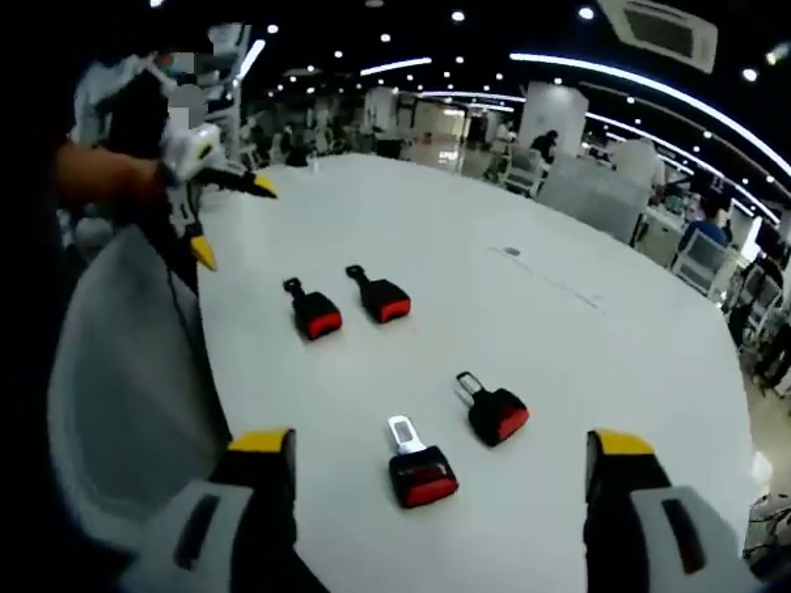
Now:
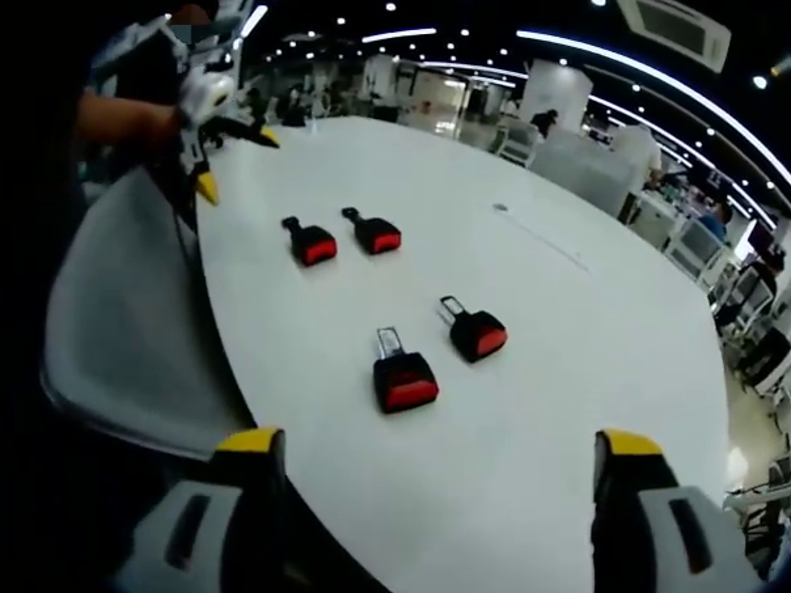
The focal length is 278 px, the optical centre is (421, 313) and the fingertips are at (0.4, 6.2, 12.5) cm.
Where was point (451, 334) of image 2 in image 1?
[469, 416]
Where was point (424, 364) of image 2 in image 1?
[442, 458]
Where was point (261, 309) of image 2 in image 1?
[264, 391]
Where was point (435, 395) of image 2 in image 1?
[455, 490]
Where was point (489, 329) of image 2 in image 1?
[510, 410]
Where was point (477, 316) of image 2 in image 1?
[496, 394]
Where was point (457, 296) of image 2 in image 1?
[474, 372]
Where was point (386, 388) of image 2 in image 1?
[404, 487]
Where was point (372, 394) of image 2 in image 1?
[390, 491]
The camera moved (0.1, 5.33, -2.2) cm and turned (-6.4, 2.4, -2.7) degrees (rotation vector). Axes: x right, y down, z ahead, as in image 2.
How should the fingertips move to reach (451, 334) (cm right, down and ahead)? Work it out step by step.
In image 1: (469, 416)
Lens distortion: too large to triangulate
Depth by eye ≈ 29.5 cm
Right of the camera = (x - centre x) * depth / focal length = (451 - 421) * 29.5 / 278 = 3.2 cm
Down from the camera = (y - centre y) * depth / focal length = (334 - 313) * 29.5 / 278 = 2.2 cm
From the fingertips = (right, down, depth) - fingertips = (3.2, 2.2, 29.5) - (0.4, 6.2, 12.5) = (2.8, -4.0, 17.0) cm
Would the fingertips close on that exact spot? no
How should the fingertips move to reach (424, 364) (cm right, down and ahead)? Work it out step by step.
In image 1: (442, 458)
Lens distortion: too large to triangulate
Depth by eye ≈ 24.2 cm
Right of the camera = (x - centre x) * depth / focal length = (424 - 421) * 24.2 / 278 = 0.3 cm
Down from the camera = (y - centre y) * depth / focal length = (364 - 313) * 24.2 / 278 = 4.4 cm
From the fingertips = (right, down, depth) - fingertips = (0.3, 4.4, 24.2) - (0.4, 6.2, 12.5) = (-0.1, -1.8, 11.7) cm
Would the fingertips close on that exact spot? no
